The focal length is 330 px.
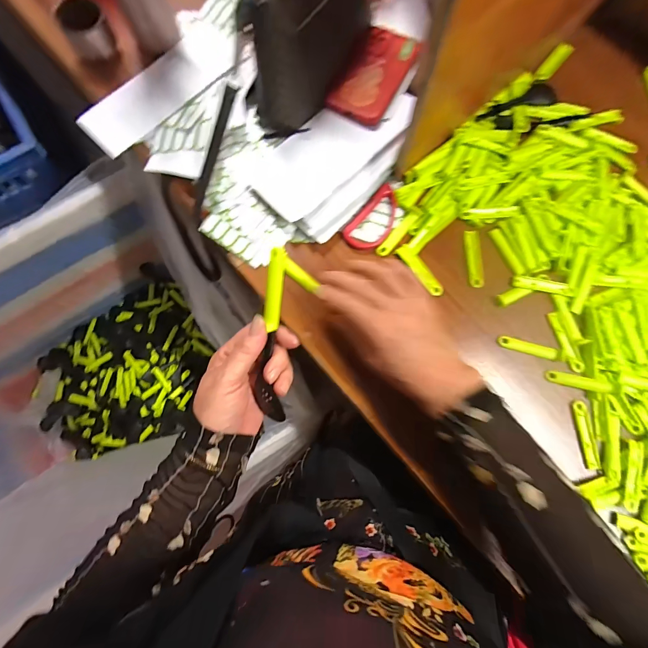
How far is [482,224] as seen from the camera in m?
0.43

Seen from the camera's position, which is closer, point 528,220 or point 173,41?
point 528,220

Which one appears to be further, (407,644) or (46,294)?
(46,294)

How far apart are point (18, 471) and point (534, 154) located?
1.23m

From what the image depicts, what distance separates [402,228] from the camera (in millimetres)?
428

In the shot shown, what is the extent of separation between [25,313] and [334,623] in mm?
1013

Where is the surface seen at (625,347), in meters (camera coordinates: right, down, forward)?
(0.362, 0.028, 0.398)

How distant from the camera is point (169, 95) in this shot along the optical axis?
45.4 centimetres

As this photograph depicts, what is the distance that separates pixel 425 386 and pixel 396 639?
0.18 m

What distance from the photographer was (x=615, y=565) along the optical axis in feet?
0.79

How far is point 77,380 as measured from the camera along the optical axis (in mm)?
971

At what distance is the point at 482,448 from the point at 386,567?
156 mm

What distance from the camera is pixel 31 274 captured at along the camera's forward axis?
76.1 centimetres

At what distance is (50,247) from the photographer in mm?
717

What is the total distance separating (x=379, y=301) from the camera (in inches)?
13.24

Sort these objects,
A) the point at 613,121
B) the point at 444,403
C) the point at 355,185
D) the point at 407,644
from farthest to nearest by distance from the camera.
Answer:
the point at 613,121 → the point at 355,185 → the point at 444,403 → the point at 407,644

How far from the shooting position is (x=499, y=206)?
436mm

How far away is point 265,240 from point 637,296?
0.47 metres

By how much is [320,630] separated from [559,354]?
0.38 meters

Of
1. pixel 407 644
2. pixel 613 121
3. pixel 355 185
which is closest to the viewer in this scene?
pixel 407 644

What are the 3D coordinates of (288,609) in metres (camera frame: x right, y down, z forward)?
(-0.024, 0.194, 0.225)

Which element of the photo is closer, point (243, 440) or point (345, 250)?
point (243, 440)

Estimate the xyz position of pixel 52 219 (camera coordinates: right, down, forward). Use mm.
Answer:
(-542, -208, 661)
